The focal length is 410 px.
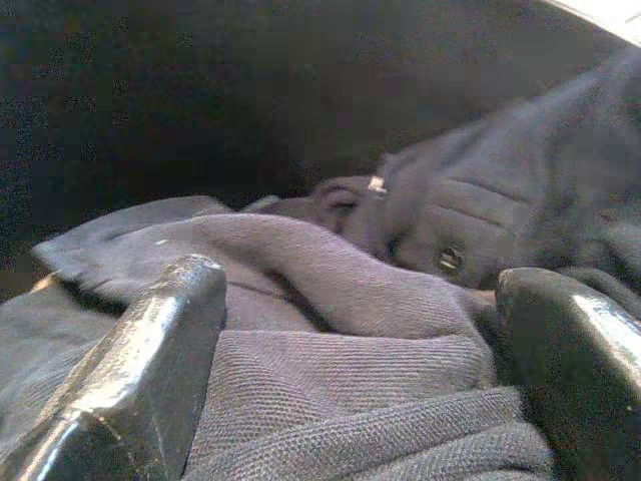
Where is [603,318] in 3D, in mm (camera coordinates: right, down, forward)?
(47, 13, 68)

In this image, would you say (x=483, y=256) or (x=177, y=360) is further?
(x=483, y=256)

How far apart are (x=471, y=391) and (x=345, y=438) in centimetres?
3.3

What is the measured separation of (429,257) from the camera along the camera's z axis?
5.90 inches

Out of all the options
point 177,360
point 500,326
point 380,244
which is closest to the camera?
point 177,360

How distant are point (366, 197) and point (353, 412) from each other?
116mm

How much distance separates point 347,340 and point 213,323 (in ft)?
0.10

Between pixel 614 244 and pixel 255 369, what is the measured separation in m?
0.10

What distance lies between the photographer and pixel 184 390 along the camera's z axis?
0.249 feet

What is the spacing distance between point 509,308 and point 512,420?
0.03m

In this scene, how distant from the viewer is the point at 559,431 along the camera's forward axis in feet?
0.25

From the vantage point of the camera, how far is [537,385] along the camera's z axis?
8.4 centimetres

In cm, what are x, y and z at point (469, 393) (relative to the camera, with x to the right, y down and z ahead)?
(3.0, 3.2, 8.4)

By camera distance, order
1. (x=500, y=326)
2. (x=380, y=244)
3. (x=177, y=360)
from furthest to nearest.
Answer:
1. (x=380, y=244)
2. (x=500, y=326)
3. (x=177, y=360)

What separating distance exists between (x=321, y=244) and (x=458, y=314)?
0.04 metres

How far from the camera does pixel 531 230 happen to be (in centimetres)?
12.9

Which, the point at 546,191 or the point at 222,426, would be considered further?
the point at 546,191

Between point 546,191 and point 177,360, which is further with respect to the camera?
point 546,191

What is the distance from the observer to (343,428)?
0.07m

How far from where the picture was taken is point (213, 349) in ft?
0.30

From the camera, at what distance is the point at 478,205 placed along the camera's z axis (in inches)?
5.52

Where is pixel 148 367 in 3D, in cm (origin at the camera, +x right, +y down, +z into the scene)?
(-2.6, 1.9, 6.1)

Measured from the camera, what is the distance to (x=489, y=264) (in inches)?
5.16
